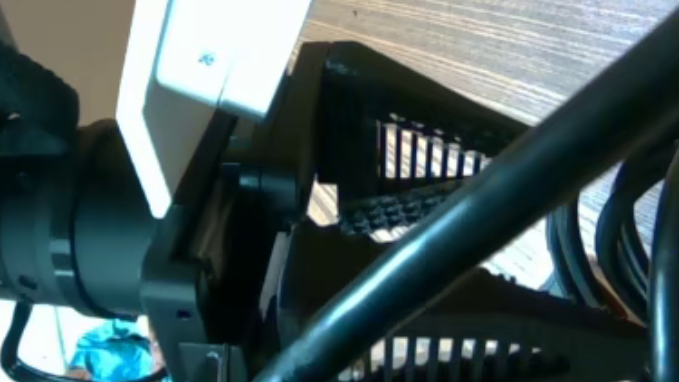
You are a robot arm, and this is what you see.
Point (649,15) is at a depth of 210 mm.
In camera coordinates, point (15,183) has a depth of 152 mm.
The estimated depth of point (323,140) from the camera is 184 mm.
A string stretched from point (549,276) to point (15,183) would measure 215 mm.
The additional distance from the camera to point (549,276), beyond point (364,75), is 93 mm.
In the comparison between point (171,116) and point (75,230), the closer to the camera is point (171,116).
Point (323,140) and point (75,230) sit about 79 mm from each other.
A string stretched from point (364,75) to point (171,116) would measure 69 mm.
